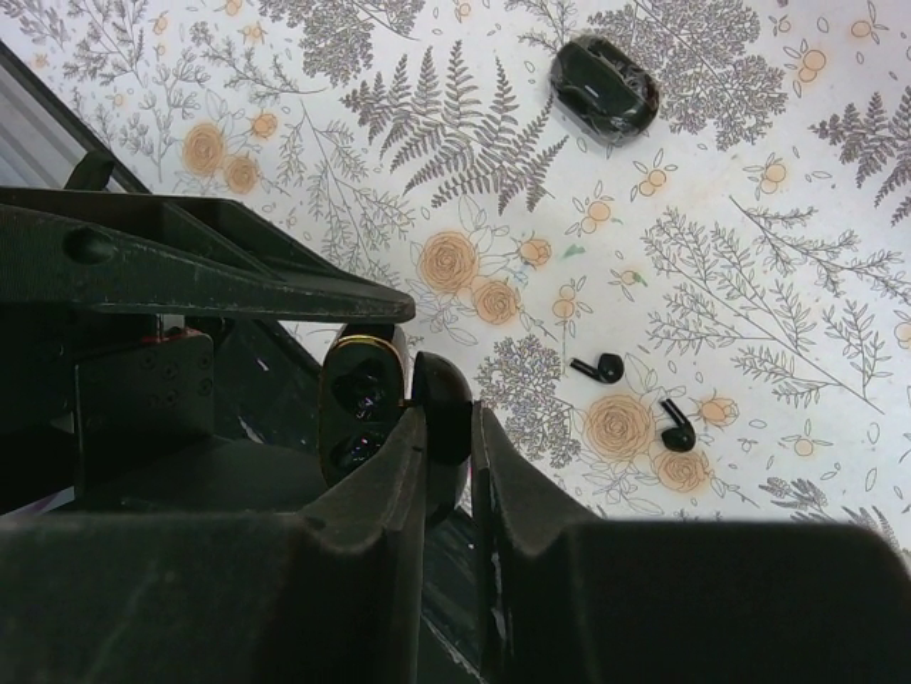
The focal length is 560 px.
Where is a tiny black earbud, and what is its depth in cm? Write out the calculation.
Position in the image: (678, 438)
Opposite edges: (678, 408), (678, 451)
Size in pixels = 451 - 408 = 43 px
Real size ~ 2.4 cm
Depth = focal length * real size / size in pixels = 560 * 2.4 / 43 = 31.3 cm
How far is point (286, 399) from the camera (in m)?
0.41
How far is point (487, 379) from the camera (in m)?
0.36
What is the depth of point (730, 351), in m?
0.31
